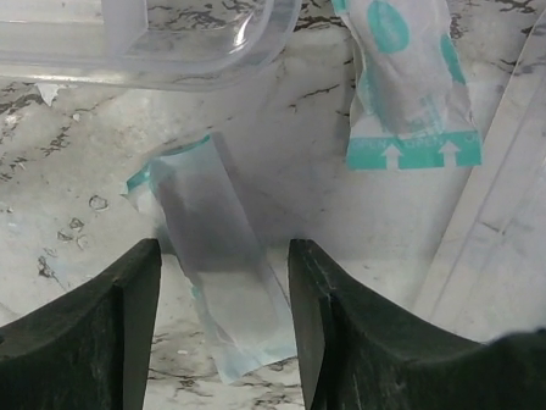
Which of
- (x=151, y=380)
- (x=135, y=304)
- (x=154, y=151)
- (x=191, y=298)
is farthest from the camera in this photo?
(x=151, y=380)

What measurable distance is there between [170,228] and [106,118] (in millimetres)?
38

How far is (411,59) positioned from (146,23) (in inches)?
2.50

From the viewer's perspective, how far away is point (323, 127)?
0.425 feet

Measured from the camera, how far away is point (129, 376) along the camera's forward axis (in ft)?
0.346

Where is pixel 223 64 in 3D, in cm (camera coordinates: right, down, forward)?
(-1.3, -3.6, 12.0)

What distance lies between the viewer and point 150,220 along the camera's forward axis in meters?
0.147

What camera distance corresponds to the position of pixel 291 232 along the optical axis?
149 mm

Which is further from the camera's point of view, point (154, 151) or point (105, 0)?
point (154, 151)

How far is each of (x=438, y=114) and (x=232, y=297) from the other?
0.088m

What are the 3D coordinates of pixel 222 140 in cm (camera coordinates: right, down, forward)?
(-1.4, -1.8, 13.2)

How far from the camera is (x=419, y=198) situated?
14.1 centimetres

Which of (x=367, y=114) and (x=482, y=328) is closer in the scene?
(x=367, y=114)

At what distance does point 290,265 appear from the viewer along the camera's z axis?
0.471 feet

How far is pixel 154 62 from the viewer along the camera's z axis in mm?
121

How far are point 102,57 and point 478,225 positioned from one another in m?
0.116

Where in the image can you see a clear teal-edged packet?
[219, 271]

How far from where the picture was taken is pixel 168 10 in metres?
0.113
